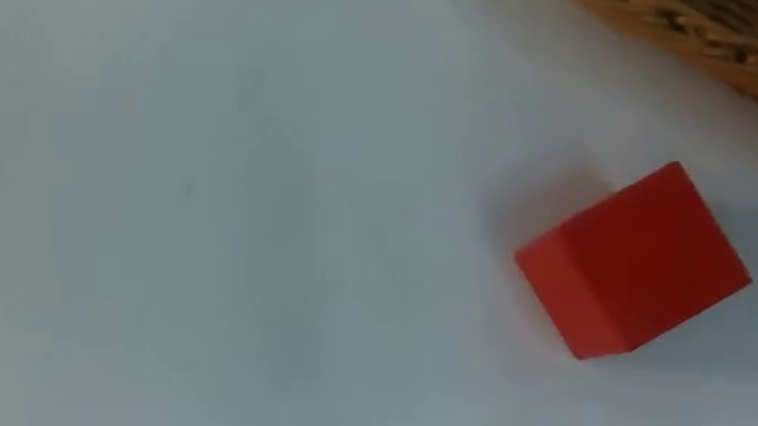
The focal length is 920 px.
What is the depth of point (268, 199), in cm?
35.3
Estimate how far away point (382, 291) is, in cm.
34.9
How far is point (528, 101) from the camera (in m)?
0.36
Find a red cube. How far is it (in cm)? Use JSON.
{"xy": [632, 261], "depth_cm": 30.6}
